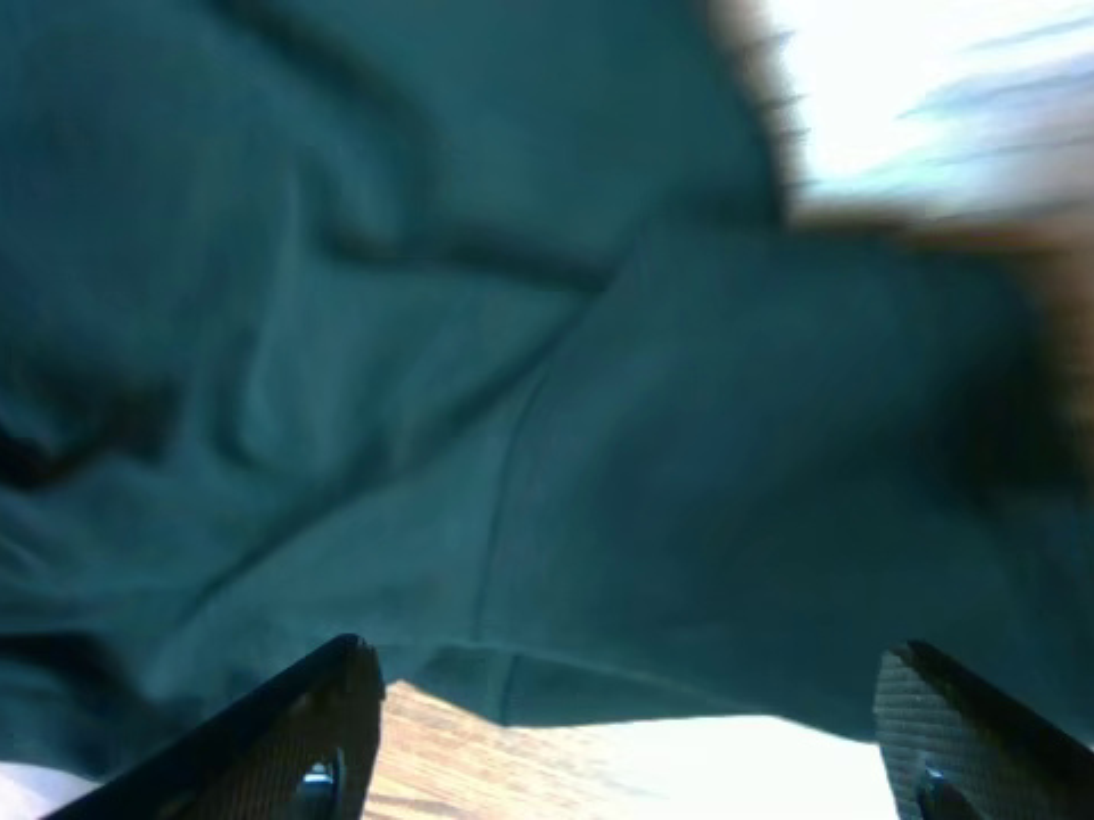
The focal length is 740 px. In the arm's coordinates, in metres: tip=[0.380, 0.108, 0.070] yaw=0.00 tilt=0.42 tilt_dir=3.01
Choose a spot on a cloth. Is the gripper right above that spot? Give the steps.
Cloth: at (397, 365)
Where the gripper would land: (773, 447)
Gap right in the image ~ -0.104 m
Gap up in the image ~ 0.003 m
Image right, in the arm's axes = (cos(yaw), sin(yaw)) = (cos(0.00), sin(0.00)) = (1.000, 0.000)
Image up, in the arm's axes = (-sin(yaw), cos(yaw)) = (0.000, 1.000)
Move = gap right * image right + gap up * image up = -0.104 * (1.000, 0.000) + 0.003 * (0.000, 1.000) = (-0.104, 0.003) m
New position = tip + move = (0.380, 0.108) + (-0.104, 0.003) = (0.276, 0.111) m
Length of the move = sqrt((-0.104)**2 + 0.003**2) = 0.104 m
Lined up (within 0.02 m)? 0.104 >= 0.02, so no
